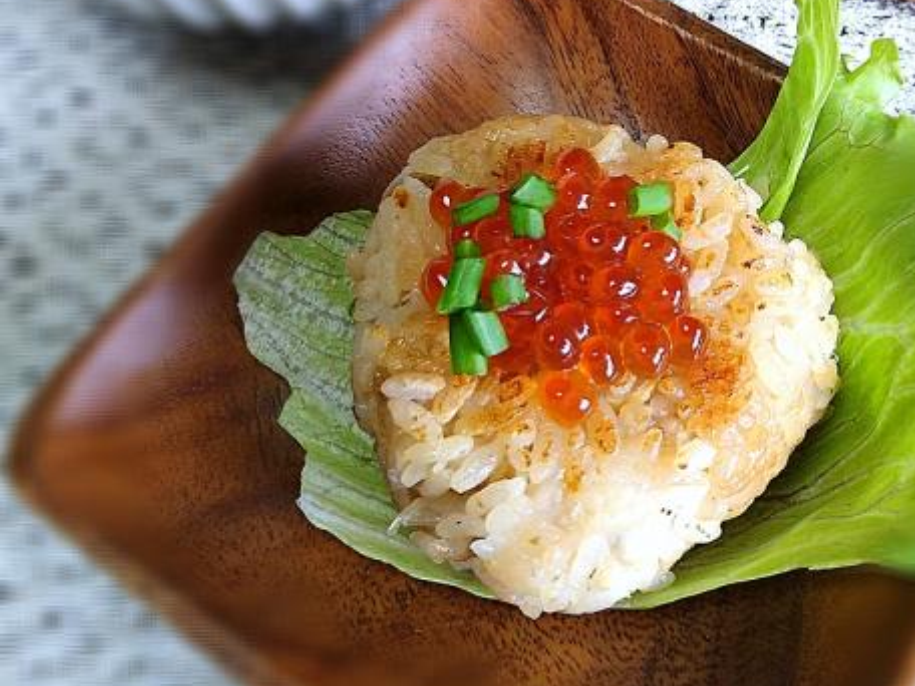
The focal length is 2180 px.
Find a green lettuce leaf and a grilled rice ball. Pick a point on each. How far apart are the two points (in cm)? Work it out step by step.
Green lettuce leaf: pixel (899, 333), depth ≈ 37.4 cm
Grilled rice ball: pixel (621, 422), depth ≈ 35.7 cm
Difference in the image plane ≈ 5.0 cm
Depth difference = 37.4 − 35.7 = 1.7 cm
Total distance = √(difference in the image plane² + depth difference²) = √(5.0² + 1.7²) = 5.3 cm
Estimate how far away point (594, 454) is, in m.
0.356
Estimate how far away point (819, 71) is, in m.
0.382
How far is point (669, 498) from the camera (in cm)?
35.7
